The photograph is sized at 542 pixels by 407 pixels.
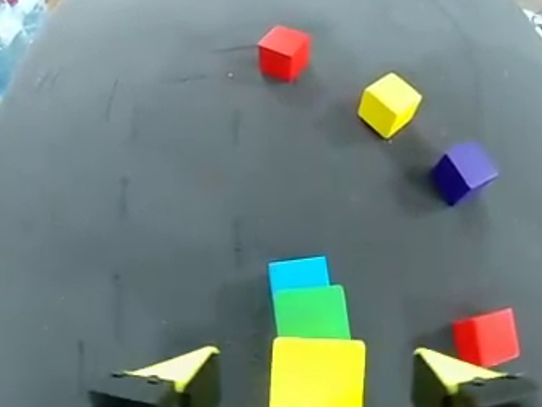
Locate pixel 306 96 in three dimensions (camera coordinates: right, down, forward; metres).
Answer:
(0.027, -0.085, 0.256)

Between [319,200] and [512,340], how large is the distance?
154 mm

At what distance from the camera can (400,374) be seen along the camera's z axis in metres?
0.172

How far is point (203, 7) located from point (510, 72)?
1.109 feet

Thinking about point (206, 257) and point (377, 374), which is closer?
point (377, 374)

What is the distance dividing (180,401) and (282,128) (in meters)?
0.202

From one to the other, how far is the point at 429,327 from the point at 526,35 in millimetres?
399

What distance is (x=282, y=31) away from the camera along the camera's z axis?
0.246m

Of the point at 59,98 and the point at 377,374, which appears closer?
the point at 377,374

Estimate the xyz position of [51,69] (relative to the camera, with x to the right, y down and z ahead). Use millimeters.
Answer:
(-256, -156, 304)

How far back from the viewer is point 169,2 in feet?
1.083

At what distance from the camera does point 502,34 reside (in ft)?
0.978

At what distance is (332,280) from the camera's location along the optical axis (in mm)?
199

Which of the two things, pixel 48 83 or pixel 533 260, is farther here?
pixel 48 83

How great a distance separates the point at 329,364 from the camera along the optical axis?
0.324 ft

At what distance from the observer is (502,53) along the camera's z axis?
0.283m

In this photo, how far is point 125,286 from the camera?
0.204 metres

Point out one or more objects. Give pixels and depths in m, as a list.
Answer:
- small yellow cube (316, 383): 0.097 m
- green cubes (311, 312): 0.135 m
- light blue cubes (300, 275): 0.171 m
